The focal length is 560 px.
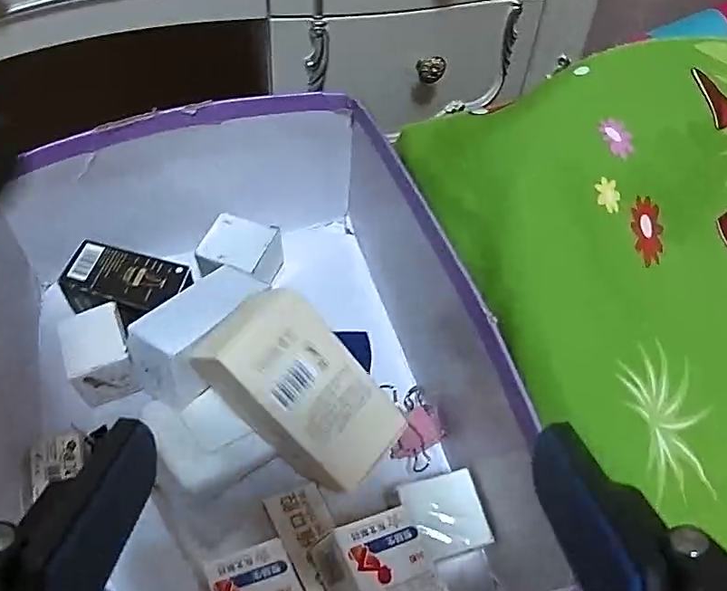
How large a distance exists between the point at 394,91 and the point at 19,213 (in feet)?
1.119

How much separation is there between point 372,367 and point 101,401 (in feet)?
0.557

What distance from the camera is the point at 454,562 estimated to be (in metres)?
0.271

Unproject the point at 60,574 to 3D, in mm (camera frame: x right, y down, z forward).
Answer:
(-45, 43, 68)

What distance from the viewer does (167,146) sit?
0.323 meters

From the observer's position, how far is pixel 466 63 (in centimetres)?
50.1

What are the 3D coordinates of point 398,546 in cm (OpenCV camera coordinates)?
(1.6, 11.1, 23.0)

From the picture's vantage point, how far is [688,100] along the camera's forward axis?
271 mm

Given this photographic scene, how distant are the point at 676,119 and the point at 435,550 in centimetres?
26.5

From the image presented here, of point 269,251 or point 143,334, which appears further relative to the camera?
point 269,251

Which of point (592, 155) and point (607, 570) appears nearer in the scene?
point (607, 570)

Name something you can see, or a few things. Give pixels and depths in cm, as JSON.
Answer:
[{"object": "small white cartons", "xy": [193, 334], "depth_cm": 27.8}, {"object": "cream barcoded carton", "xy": [297, 388], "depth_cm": 25.7}, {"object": "purple-rimmed white cardboard box", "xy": [395, 244], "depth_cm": 32.1}]

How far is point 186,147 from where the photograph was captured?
328mm

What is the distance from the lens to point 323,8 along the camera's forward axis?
0.405m

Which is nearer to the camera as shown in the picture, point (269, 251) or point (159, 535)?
point (159, 535)

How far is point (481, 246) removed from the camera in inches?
10.08

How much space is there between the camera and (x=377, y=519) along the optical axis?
0.234 metres
